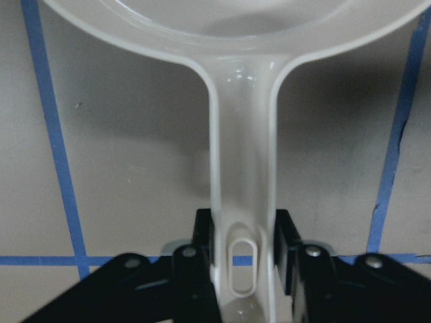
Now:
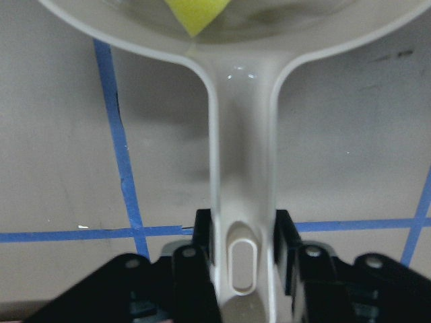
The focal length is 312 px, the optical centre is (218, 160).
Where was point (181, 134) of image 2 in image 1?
out of view
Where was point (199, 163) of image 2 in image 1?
out of view
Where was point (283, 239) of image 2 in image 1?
on the gripper
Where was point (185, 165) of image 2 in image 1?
out of view
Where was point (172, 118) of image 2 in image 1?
out of view
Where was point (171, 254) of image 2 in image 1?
on the gripper
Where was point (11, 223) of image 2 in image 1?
hidden
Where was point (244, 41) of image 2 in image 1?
out of view
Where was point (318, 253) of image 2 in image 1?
on the gripper
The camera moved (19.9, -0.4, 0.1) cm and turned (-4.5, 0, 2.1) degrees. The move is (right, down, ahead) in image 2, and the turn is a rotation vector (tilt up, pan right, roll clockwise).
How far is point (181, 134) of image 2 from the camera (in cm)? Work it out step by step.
Match in image 1: out of view, so can't triangulate
Depth ≈ 22.2 cm
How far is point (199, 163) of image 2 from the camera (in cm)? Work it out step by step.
Match in image 1: out of view, so can't triangulate
Depth ≈ 23.1 cm
